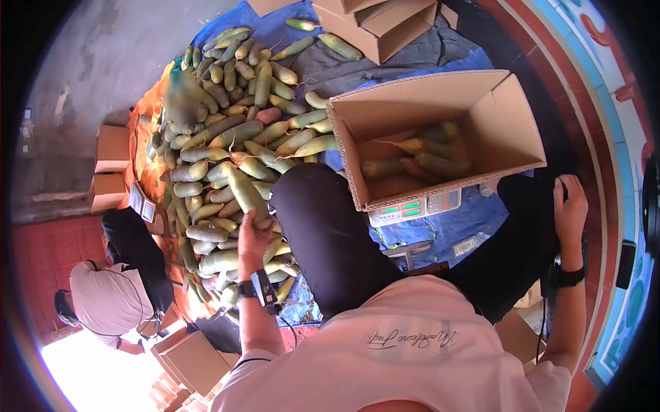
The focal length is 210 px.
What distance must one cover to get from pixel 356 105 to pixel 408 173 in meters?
0.264

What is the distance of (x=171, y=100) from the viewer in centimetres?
78.0

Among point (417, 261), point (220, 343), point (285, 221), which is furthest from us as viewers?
point (220, 343)

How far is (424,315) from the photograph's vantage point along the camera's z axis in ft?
0.788

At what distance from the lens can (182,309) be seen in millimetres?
1010

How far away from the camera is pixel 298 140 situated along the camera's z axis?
2.290 feet

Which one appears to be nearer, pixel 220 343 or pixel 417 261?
pixel 417 261

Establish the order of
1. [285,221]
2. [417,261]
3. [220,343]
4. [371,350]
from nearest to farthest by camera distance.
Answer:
[371,350]
[285,221]
[417,261]
[220,343]

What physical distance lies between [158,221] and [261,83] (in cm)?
96.1

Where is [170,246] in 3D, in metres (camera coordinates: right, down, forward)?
(-0.971, 0.242, 0.953)

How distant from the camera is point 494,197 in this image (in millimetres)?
641

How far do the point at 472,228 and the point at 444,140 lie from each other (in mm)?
376

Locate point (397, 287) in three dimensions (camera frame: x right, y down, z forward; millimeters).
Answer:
(113, 150, 355)

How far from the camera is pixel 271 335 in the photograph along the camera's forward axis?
0.347 meters

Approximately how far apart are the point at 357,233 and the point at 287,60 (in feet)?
2.712

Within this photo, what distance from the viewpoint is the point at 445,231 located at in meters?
0.691

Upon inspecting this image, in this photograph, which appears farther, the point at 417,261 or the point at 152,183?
the point at 152,183

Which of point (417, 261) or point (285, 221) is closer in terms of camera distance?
point (285, 221)

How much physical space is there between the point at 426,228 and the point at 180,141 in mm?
971

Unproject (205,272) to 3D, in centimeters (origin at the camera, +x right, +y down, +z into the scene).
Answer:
(-50.7, 26.2, 68.3)

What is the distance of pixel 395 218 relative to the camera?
690 mm

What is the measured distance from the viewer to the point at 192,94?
0.679 m

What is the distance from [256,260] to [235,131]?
1.516 feet
